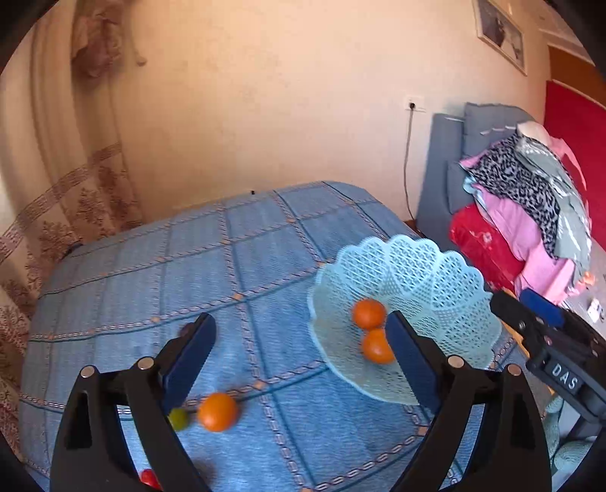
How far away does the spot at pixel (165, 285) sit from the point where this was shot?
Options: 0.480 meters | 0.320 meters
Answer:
0.320 meters
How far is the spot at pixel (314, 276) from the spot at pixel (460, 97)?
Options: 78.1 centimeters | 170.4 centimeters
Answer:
170.4 centimeters
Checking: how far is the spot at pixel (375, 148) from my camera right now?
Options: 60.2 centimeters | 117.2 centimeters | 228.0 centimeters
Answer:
117.2 centimeters
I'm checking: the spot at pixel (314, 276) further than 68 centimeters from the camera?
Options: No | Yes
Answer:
No
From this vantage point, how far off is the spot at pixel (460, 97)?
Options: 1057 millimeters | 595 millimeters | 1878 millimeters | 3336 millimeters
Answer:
1057 millimeters
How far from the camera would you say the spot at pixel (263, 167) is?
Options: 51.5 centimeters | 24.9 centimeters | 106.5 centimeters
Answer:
106.5 centimeters
